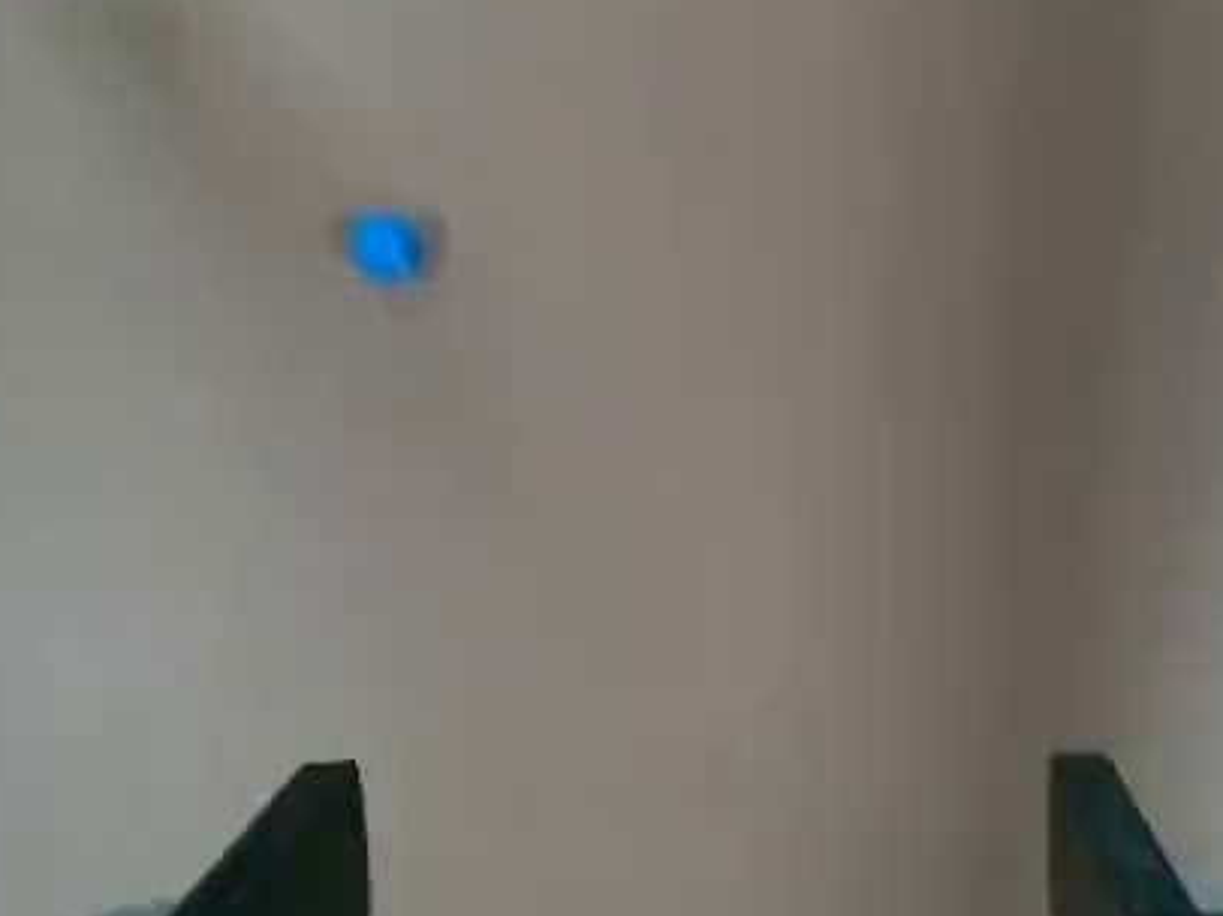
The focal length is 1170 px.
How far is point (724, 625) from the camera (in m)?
0.486
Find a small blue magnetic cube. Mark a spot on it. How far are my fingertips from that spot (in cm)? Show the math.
Where the fingertips would meet: at (717, 763), depth ≈ 15.6 cm
Small blue magnetic cube: at (387, 242), depth ≈ 46.8 cm
Forward = object depth - fingertip depth = 46.8 - 15.6 = 31.2 cm
Right of the fingertips ≈ -15.0 cm
Down from the fingertips ≈ -10.0 cm
Distance = sqrt(forward^2 + right^2 + down^2) = sqrt(31.2^2 + (-15.0)^2 + (-10.0)^2) = 36.0 cm
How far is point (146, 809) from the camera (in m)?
0.458
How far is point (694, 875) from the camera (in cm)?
47.9
